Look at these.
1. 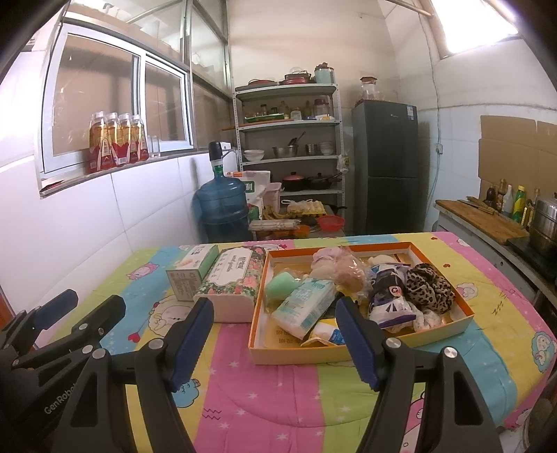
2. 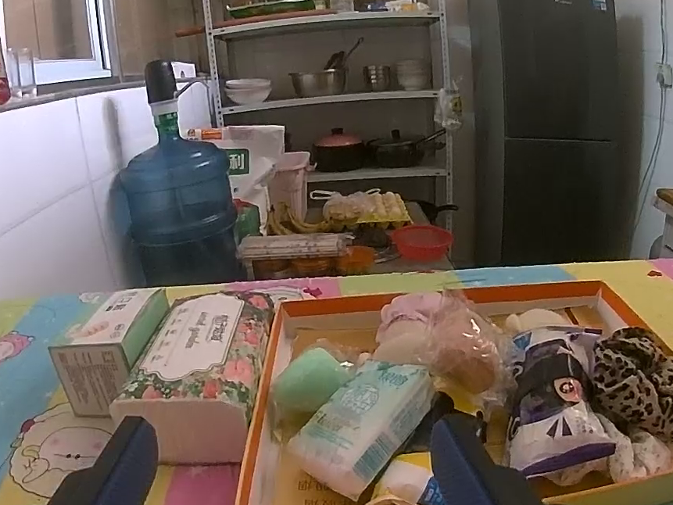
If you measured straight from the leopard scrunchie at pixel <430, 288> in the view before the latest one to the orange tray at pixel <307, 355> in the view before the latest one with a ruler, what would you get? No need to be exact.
Just about 0.18 m.
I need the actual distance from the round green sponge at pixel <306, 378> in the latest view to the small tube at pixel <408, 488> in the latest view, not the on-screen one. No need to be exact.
It's about 0.10 m.
